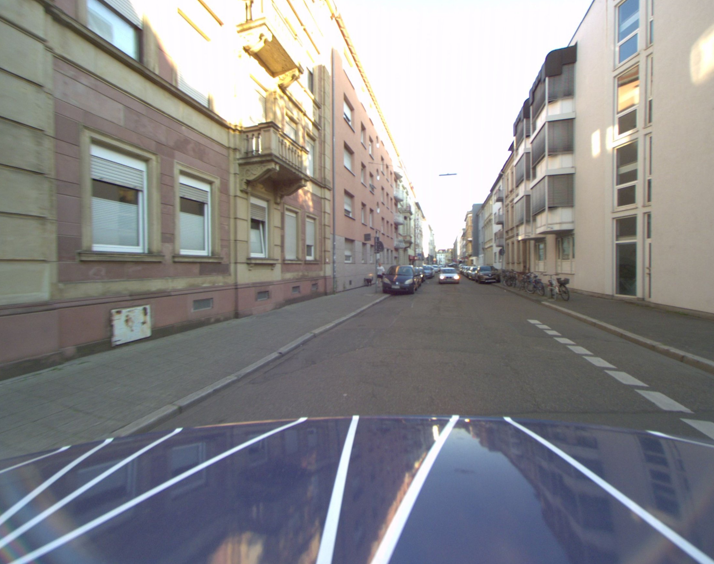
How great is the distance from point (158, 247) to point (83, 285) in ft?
4.81

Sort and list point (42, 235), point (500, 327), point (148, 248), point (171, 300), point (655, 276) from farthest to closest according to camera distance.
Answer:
point (655, 276)
point (500, 327)
point (171, 300)
point (148, 248)
point (42, 235)

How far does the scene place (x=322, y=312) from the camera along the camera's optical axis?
10254 millimetres

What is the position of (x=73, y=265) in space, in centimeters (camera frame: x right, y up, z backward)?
(-440, 26, -455)

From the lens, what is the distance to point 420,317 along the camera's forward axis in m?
9.52

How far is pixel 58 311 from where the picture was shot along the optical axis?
4.34 meters

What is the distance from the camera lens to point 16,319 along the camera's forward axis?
386 centimetres

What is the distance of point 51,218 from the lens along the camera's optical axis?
4.27 m

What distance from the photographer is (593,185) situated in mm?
13202

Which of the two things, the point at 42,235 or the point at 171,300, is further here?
the point at 171,300

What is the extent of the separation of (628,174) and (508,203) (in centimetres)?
2147

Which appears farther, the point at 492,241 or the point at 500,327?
the point at 492,241

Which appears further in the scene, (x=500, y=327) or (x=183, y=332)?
(x=500, y=327)

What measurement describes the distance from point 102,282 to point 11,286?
116 cm

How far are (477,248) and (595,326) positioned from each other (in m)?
55.0

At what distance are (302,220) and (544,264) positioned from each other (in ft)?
56.6

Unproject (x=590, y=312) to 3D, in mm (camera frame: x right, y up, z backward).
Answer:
(7861, -1005, -10004)

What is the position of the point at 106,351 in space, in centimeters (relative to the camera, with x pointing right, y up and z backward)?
(-413, -114, -489)

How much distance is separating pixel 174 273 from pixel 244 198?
9.53 ft

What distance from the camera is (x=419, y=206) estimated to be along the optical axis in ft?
192

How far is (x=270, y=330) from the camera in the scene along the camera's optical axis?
749 centimetres

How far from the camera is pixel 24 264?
3.92 meters

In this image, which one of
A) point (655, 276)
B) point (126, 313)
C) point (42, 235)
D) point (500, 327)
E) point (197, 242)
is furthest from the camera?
point (655, 276)
